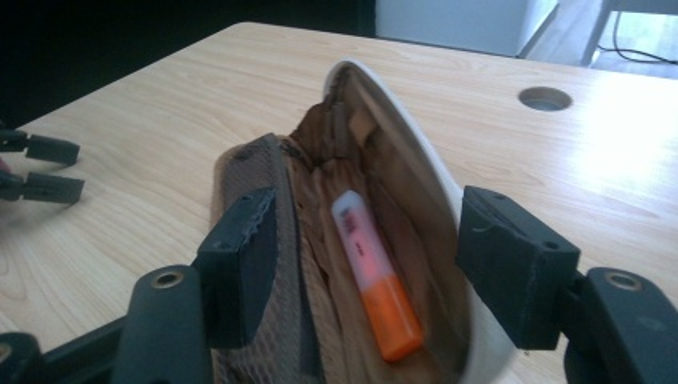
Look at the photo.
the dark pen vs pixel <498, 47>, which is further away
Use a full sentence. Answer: This image doesn't seem to have a dark pen in it.
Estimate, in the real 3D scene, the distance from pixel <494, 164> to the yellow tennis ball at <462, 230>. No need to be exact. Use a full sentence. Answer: I can't answer that: there isn't a yellow tennis ball in the photo.
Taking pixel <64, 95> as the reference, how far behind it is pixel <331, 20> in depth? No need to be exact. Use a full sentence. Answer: Relative to the camera, pixel <331, 20> is deeper than pixel <64, 95> by 1003 mm.
